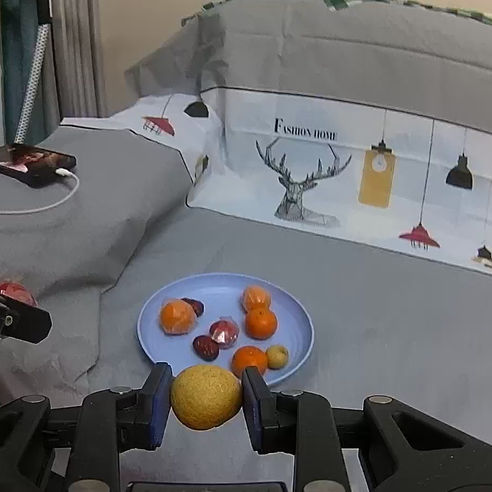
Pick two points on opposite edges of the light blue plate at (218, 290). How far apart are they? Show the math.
Real span ~ 19.7 cm
Opposite edges: (139, 316), (313, 336)
Span in pixels = sqrt((313 - 139)**2 + (336 - 316)**2) = 175 px
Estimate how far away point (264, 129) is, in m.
0.749
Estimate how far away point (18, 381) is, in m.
0.329
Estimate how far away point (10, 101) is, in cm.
91.3
